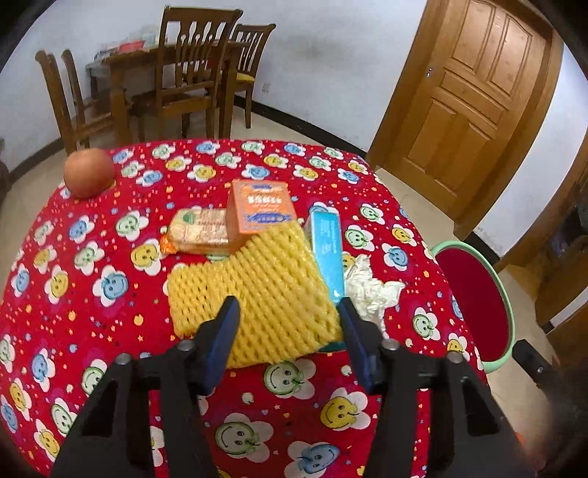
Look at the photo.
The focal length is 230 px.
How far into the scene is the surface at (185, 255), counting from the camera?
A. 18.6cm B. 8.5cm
A
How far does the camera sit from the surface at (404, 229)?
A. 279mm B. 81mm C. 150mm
A
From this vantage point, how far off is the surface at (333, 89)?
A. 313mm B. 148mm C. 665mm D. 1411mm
D
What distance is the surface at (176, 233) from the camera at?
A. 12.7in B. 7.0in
B
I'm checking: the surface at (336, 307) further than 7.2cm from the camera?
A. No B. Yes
B
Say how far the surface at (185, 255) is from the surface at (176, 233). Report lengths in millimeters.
22mm
